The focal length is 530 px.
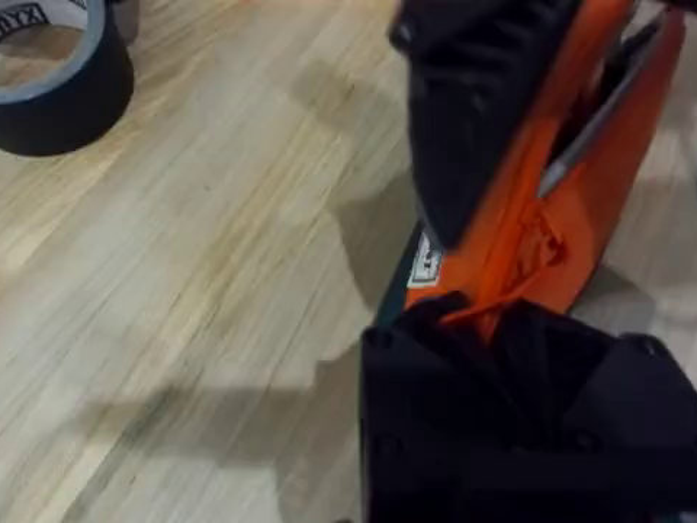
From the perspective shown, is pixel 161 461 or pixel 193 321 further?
pixel 193 321

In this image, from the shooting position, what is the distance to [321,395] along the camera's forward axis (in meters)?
0.259

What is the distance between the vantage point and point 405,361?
0.154m

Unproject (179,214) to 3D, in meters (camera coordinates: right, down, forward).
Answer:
(-0.090, -0.025, 0.281)

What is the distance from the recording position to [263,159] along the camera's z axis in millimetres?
295

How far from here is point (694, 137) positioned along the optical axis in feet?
1.077

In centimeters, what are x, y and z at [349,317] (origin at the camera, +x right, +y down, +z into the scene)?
(0.0, 2.9, 27.3)

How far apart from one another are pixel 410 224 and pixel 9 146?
21.3 cm

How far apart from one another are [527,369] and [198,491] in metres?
0.164

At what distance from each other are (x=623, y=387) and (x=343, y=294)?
15.3 cm

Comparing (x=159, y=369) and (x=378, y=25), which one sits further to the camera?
(x=378, y=25)

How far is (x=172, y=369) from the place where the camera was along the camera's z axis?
0.842ft

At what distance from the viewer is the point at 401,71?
322mm

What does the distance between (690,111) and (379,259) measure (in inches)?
8.89

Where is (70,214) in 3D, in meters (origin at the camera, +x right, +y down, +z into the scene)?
(-0.144, -0.024, 0.275)

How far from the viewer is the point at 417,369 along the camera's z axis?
151 mm

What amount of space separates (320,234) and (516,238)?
121 mm

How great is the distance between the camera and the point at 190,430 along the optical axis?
249mm

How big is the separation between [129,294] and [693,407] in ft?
0.782

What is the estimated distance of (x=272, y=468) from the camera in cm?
24.7

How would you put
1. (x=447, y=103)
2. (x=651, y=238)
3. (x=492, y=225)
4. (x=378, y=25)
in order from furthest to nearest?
1. (x=378, y=25)
2. (x=651, y=238)
3. (x=492, y=225)
4. (x=447, y=103)

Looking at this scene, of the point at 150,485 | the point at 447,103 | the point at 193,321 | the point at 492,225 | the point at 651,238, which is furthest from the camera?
the point at 651,238
